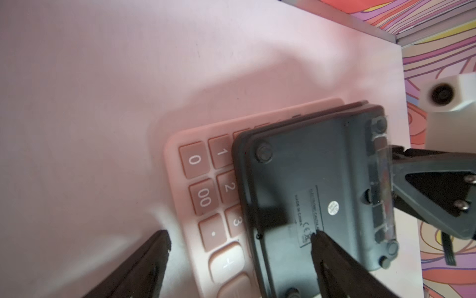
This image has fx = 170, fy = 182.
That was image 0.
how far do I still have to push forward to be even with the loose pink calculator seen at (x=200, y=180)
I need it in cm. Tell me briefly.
1.7 centimeters along the approach axis.

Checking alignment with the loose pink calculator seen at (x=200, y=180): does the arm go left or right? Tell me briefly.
Confirmed: left.

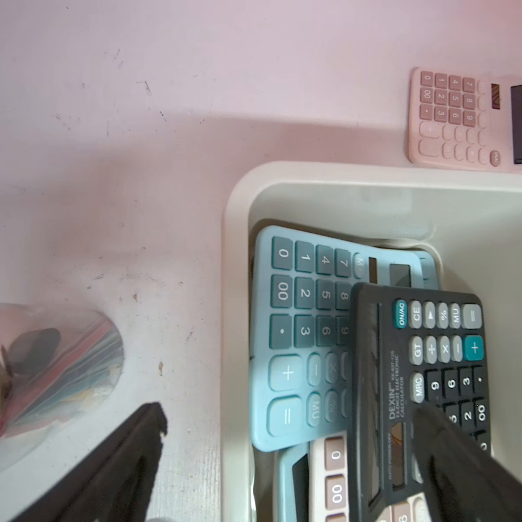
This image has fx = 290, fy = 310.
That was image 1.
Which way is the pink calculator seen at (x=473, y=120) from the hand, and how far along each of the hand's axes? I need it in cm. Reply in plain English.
21.8 centimeters right, 6.7 centimeters up and 30.5 centimeters forward in the hand's frame.

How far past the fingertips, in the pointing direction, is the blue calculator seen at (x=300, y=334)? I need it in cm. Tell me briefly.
About 7.4 centimeters, forward only.

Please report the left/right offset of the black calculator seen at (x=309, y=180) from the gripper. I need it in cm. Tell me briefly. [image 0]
It's 4.4 centimeters right.

